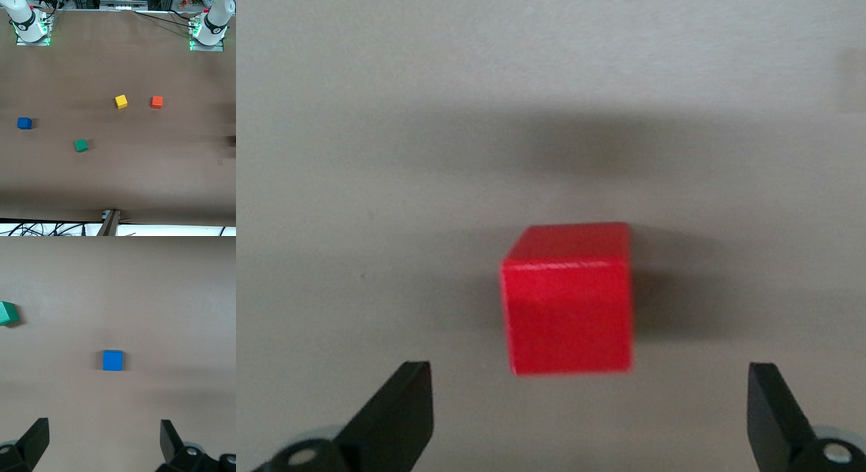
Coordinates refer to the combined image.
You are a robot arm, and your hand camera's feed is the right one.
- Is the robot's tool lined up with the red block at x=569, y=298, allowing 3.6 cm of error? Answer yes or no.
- yes
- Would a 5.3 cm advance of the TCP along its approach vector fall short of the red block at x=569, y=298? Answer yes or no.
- no
